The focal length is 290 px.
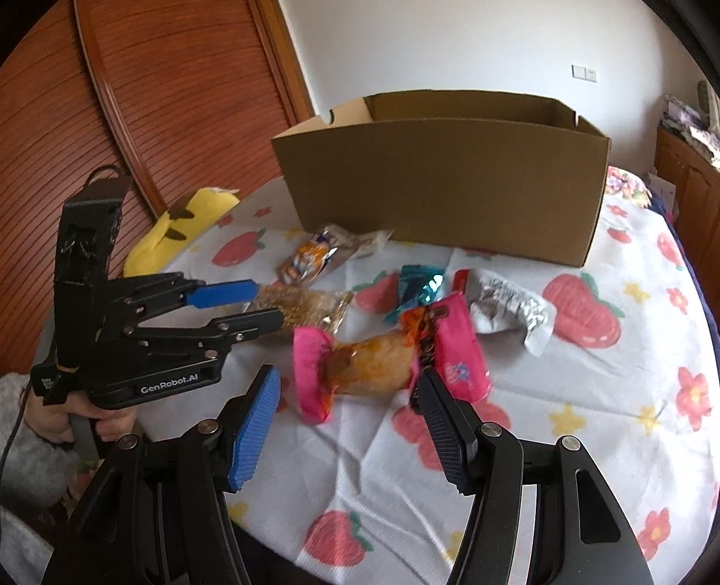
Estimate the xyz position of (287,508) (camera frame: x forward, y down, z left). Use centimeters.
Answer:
(12.5, 12.1, 4.0)

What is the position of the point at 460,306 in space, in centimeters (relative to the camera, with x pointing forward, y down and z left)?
(16.8, 0.9, -6.1)

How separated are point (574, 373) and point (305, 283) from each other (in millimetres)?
232

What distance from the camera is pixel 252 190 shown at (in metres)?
0.94

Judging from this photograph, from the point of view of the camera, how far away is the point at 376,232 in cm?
26.7

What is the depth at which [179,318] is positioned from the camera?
268mm

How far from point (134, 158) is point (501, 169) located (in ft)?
2.67

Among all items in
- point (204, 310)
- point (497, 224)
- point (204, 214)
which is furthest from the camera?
point (204, 214)

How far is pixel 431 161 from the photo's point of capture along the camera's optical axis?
0.20 m

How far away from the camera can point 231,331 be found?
16.4 centimetres

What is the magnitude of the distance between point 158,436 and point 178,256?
0.28 m

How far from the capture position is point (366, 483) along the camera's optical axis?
0.430ft

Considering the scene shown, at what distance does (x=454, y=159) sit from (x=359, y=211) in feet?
0.36

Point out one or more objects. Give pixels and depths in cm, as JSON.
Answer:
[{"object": "wooden slatted door", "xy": [145, 103], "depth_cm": 49.3}, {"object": "yellow plush toy", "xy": [182, 227], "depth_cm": 59.3}, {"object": "open cardboard box", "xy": [445, 192], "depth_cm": 22.1}, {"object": "brown chicken leg", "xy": [384, 356], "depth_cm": 15.6}, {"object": "teal pack", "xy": [419, 281], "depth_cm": 22.2}]

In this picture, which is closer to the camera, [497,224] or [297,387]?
[297,387]

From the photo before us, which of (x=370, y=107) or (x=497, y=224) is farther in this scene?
(x=370, y=107)

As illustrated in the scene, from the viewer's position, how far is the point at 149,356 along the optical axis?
120 mm

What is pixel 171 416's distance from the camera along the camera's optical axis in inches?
7.05
